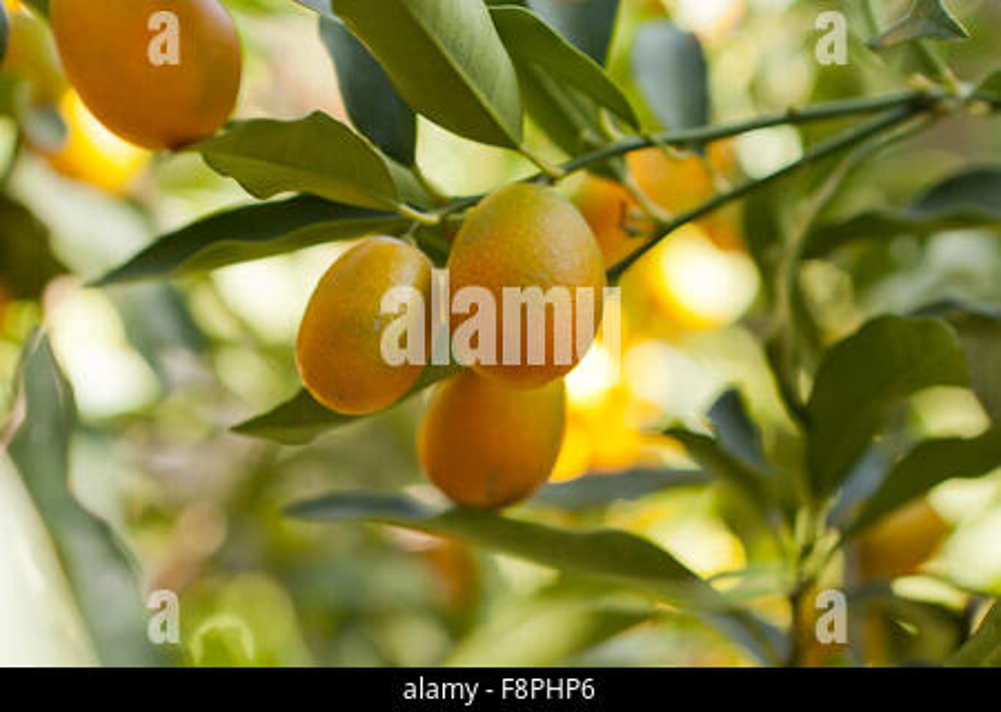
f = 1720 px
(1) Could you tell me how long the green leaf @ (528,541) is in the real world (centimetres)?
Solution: approx. 8.7 cm
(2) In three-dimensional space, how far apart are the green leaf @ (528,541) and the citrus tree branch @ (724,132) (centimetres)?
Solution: approx. 9.2 cm
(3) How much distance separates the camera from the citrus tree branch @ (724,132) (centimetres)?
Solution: approx. 34.8 cm
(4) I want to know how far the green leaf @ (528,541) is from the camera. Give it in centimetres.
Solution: approx. 34.9 cm
